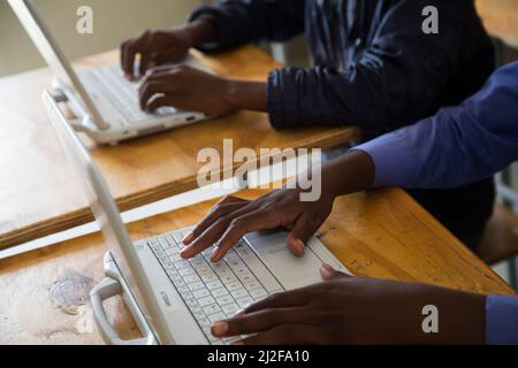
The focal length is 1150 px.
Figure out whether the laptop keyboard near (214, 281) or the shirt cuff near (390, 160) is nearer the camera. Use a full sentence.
Between the shirt cuff near (390, 160) and the laptop keyboard near (214, 281), the one that comes first in depth is the laptop keyboard.
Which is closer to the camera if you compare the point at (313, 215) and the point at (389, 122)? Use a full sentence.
The point at (313, 215) and the point at (389, 122) differ in depth, and the closer of them is the point at (313, 215).
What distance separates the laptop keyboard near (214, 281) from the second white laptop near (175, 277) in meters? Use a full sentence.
Between the laptop keyboard near (214, 281) and the second white laptop near (175, 277), the distance is 0.034 meters.
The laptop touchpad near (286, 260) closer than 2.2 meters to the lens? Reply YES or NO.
YES.
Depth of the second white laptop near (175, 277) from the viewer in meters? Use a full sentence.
From the viewpoint of this photo, the second white laptop near (175, 277) is 0.930 meters away.
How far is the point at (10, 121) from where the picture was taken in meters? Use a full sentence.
Seen from the camera, the point at (10, 121) lies at a depth of 1.274 meters.
